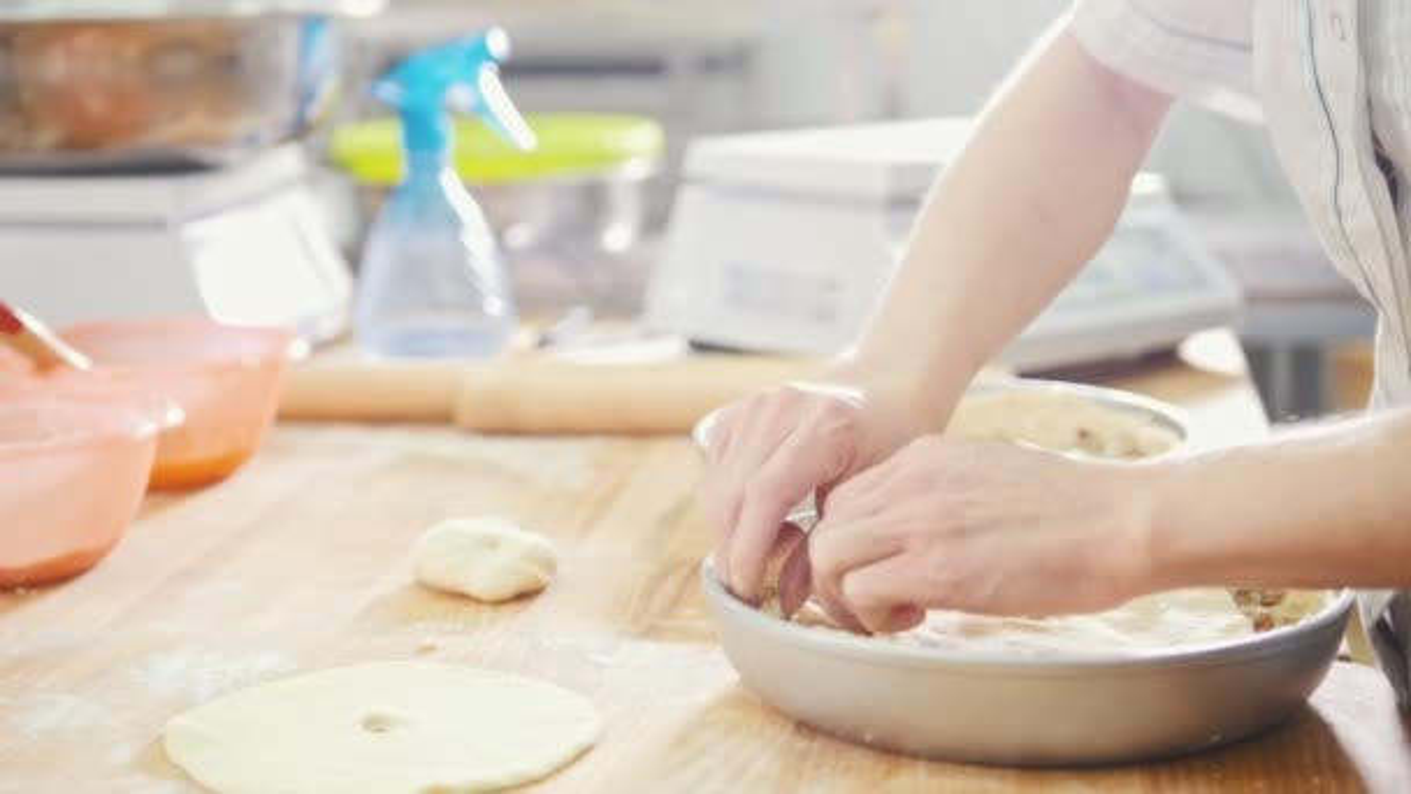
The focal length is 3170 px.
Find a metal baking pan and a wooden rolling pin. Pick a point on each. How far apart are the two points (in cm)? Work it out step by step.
Metal baking pan: pixel (1029, 683), depth ≈ 137.1 cm
Wooden rolling pin: pixel (537, 393), depth ≈ 195.0 cm
Difference in the image plane ≈ 27.5 cm
Depth difference = 195.0 - 137.1 = 57.9 cm
Straight-line distance = sqrt(difference in the image plane^2 + depth difference^2) = sqrt(27.5^2 + 57.9^2) = 64.1 cm
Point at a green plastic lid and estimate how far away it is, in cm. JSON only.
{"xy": [502, 156], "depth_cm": 234.9}
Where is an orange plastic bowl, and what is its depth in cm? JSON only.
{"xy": [198, 386], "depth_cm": 181.0}
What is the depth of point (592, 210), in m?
2.388
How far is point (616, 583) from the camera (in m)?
1.651
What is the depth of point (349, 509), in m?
1.794
